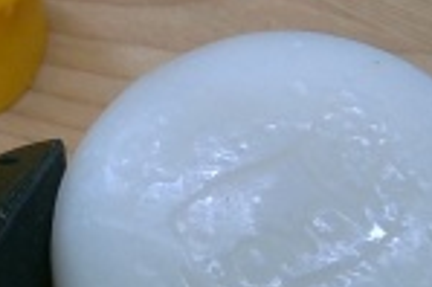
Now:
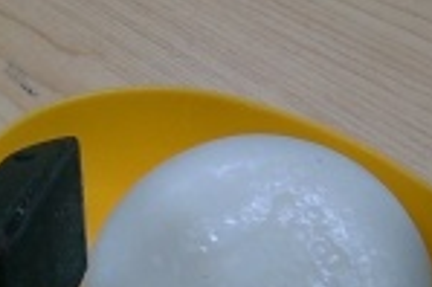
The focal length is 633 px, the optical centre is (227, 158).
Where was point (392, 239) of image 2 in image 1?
moved
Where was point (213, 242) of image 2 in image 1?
moved
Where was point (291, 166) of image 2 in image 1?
moved
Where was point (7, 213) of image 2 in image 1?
on the gripper
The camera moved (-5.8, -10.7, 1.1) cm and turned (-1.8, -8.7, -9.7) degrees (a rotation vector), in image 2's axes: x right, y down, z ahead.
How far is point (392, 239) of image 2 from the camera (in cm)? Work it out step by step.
Match in image 1: it moved, so can't triangulate
Estimated depth ~ 11.2 cm
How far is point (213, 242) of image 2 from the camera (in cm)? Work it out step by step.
Match in image 1: it moved, so can't triangulate
Estimated depth ~ 11.4 cm
